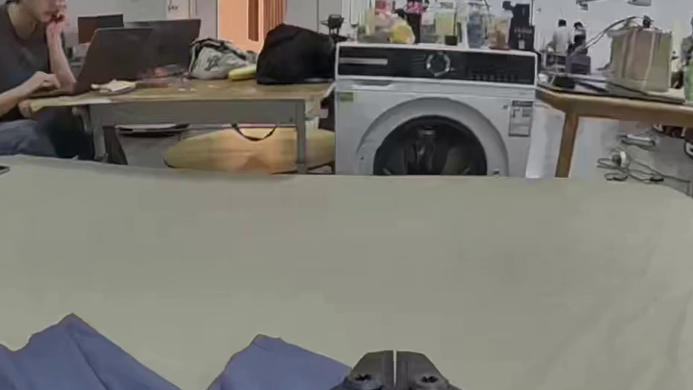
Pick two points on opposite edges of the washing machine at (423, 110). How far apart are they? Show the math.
Real span ≈ 58.0 cm
Edge pixels: (336, 108), (532, 113)
Span in pixels = √((532 - 336)² + (113 - 108)²) = 196 px
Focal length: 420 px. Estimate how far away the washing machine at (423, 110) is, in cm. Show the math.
Distance = focal length × real span / span in pixels = 420 × 58.0 / 196 = 124.3 cm
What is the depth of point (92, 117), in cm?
125.8
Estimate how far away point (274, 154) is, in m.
1.492
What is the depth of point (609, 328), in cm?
40.8
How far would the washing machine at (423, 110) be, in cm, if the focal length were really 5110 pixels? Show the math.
Distance = focal length × real span / span in pixels = 5110 × 58.0 / 196 = 1512.1 cm
